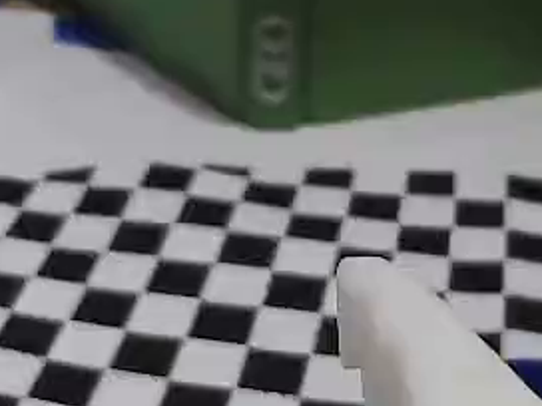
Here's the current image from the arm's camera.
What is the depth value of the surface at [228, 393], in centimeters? 32.7 centimeters
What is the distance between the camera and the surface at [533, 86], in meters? 0.502 meters
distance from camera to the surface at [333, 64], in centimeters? 45.7 centimeters
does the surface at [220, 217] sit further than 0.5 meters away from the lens no
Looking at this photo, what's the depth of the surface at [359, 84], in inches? 18.4 inches
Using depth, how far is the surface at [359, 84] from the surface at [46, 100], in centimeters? 14.0 centimeters
